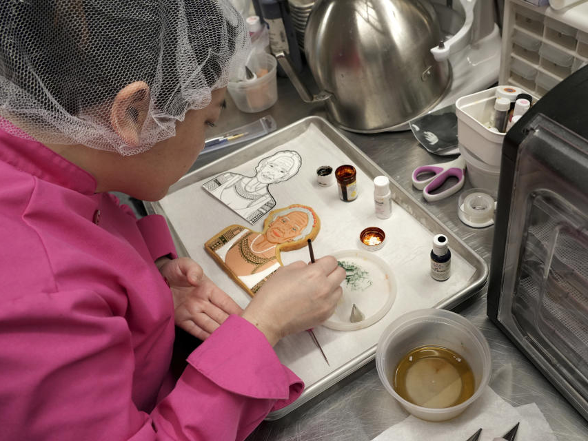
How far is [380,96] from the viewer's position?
45.7 inches

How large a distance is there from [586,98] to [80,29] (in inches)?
20.8

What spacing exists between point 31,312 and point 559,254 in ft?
1.98

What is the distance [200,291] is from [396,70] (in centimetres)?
67

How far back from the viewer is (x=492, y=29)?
4.18ft

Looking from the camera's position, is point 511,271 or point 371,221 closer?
point 511,271

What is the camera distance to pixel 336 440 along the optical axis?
0.72 metres

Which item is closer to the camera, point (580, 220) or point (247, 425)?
point (580, 220)

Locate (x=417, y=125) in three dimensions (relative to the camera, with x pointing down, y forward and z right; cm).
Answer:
(-23, 118, 30)

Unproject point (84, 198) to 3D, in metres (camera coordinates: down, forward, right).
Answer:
(-0.03, 0.65, -0.28)

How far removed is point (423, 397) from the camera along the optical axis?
72 centimetres

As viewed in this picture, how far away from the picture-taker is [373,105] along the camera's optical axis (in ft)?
3.87

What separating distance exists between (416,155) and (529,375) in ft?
1.86

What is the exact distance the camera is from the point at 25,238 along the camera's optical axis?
1.75 ft

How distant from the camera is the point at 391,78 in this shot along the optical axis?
3.71 feet

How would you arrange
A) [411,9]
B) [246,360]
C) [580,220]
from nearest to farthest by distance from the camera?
[580,220]
[246,360]
[411,9]

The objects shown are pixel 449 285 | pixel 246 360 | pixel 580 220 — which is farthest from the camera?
pixel 449 285

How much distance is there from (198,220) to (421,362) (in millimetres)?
590

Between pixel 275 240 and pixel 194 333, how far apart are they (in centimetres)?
27

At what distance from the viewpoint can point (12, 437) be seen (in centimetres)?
49

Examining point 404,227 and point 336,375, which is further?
point 404,227

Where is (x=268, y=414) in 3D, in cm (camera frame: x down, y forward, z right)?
(29, 73, -4)

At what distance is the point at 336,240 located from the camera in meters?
1.01
